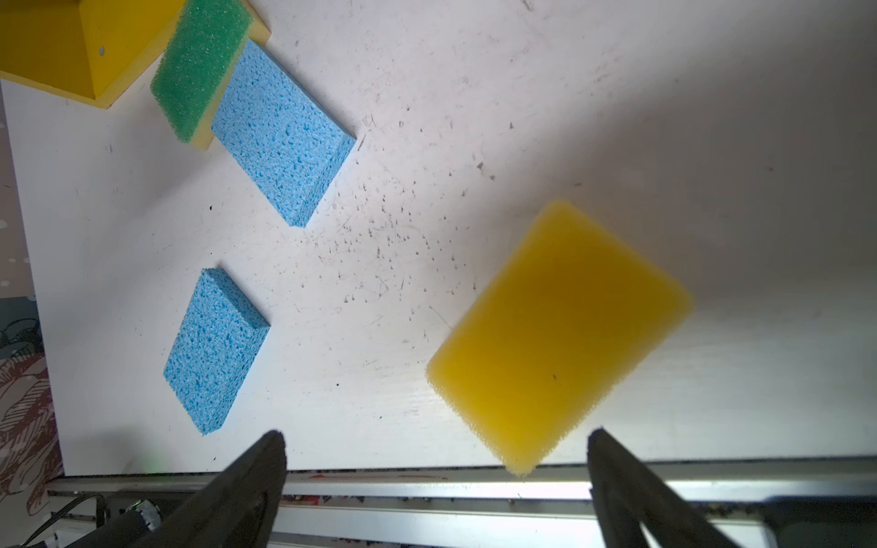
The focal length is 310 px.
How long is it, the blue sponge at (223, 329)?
approximately 12.1 cm
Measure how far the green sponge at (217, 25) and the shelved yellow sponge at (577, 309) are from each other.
approximately 31.3 cm
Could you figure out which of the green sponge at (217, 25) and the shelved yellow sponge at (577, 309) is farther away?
the green sponge
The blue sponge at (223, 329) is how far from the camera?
approximately 25.5 cm
